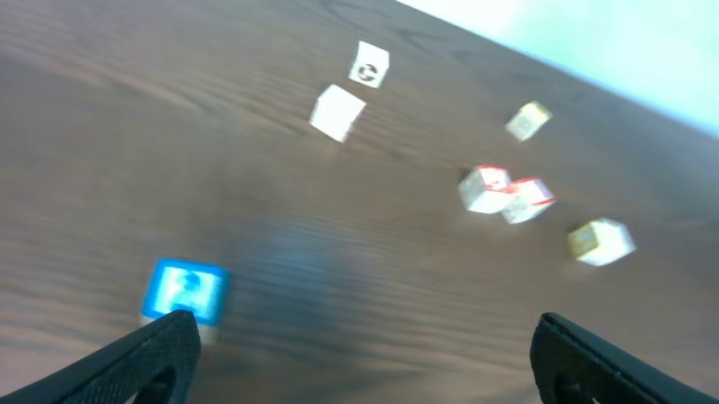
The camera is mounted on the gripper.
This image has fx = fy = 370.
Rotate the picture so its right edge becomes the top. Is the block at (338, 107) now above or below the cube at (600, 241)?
below
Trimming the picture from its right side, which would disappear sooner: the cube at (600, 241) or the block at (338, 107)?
the cube
